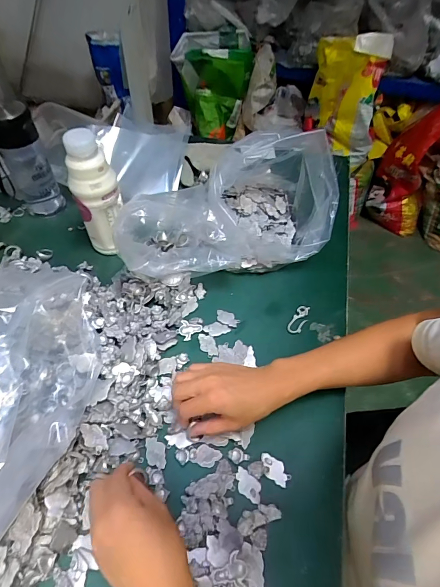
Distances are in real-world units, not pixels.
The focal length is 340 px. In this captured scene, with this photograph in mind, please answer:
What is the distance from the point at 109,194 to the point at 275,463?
0.416 m

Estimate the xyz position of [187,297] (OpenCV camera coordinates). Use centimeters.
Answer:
(-5.0, 0.7, 52.7)

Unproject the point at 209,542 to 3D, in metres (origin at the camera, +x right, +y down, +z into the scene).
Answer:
(-0.010, 0.246, 0.340)

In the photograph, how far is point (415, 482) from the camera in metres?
0.237

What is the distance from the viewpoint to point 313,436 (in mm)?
410

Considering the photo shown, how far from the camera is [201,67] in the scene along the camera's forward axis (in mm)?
1492

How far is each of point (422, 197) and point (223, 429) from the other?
1.633 meters

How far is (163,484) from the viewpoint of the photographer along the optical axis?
37.6 centimetres

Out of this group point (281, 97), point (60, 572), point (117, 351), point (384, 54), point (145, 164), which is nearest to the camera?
point (60, 572)

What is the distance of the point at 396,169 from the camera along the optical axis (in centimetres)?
152.8

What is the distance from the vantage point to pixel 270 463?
1.281 feet

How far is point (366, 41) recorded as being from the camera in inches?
47.29

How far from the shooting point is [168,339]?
1.561ft

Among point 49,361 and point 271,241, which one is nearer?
point 49,361

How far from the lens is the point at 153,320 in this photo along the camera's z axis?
48.7 cm

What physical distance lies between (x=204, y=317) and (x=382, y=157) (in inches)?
61.39

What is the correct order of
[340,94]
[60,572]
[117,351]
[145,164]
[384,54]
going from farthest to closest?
[340,94] > [384,54] > [145,164] > [117,351] > [60,572]

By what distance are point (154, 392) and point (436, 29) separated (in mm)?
1732

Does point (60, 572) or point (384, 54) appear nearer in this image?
point (60, 572)

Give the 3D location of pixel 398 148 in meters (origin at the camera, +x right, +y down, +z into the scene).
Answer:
(0.766, -0.624, 1.479)

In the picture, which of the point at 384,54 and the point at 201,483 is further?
the point at 384,54

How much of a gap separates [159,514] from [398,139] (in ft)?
5.470

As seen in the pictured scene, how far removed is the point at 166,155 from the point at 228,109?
1.034 metres
